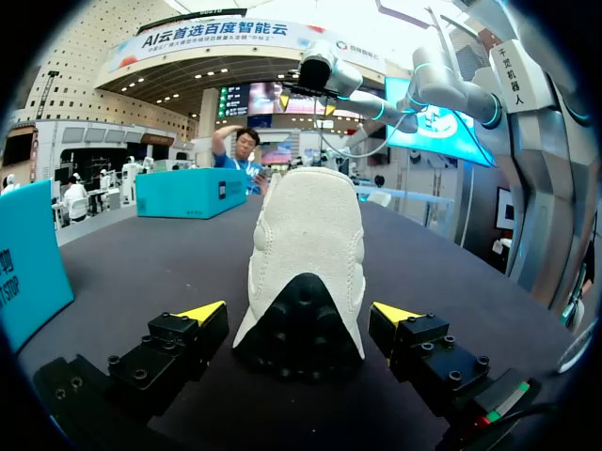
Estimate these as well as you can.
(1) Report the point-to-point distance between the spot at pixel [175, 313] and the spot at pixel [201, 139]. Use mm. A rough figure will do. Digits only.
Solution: 7065
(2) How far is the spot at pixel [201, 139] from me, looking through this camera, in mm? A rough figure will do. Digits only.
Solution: 5625
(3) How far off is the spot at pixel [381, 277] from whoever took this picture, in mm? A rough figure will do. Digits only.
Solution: 242
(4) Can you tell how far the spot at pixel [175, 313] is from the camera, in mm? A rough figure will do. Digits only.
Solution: 147
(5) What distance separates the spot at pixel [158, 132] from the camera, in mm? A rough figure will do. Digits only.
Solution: 5022
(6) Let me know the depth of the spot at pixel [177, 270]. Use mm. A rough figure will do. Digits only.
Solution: 225
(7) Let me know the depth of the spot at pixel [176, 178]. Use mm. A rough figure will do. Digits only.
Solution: 467
